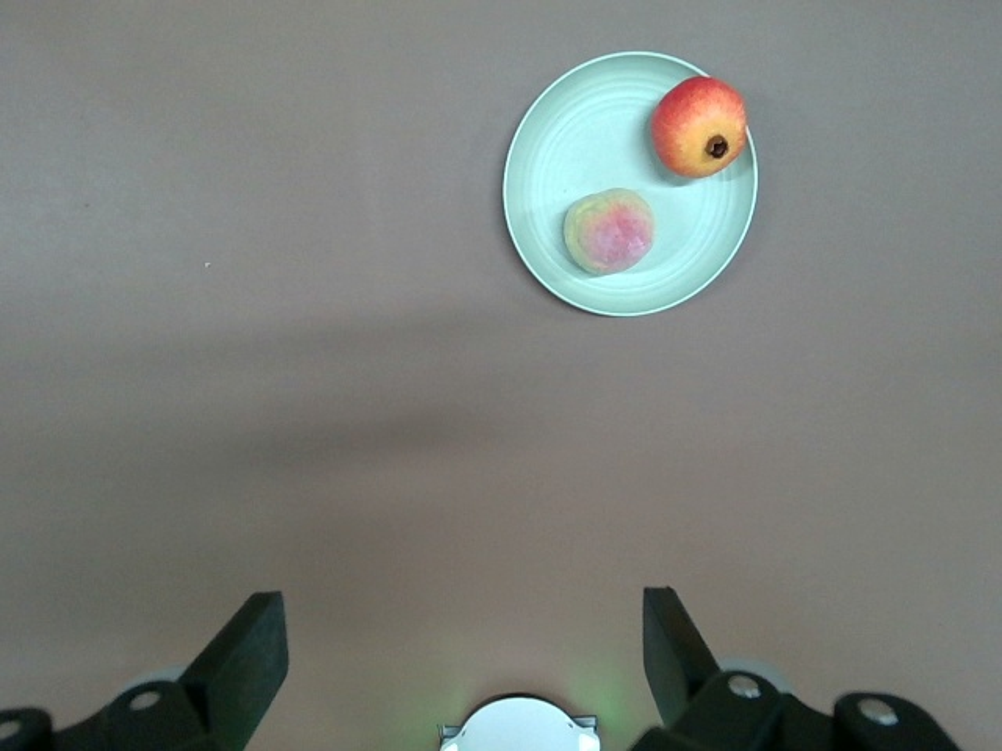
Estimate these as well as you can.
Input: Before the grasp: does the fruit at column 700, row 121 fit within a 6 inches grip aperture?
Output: Yes
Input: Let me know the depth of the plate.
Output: 21.3 inches
